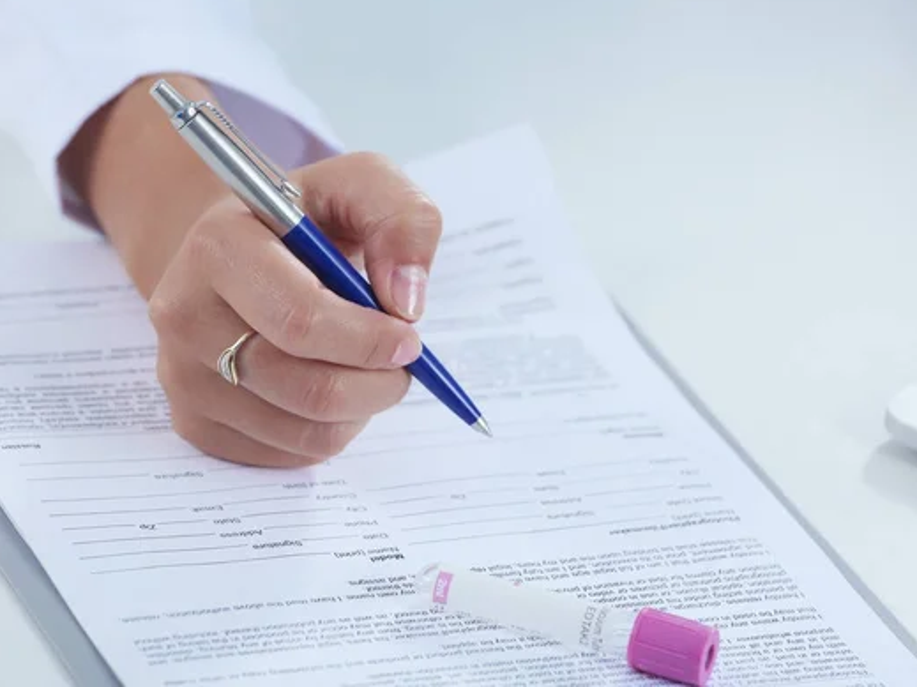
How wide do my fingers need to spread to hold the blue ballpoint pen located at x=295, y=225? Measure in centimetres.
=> about 0.8 cm
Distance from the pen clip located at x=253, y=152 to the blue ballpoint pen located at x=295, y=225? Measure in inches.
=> about 0.8 in
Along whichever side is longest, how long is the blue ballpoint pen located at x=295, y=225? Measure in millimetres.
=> about 123 mm
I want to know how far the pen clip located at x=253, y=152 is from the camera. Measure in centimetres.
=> about 52.5 cm
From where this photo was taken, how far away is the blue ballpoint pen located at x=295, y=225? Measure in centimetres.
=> about 53.1 cm
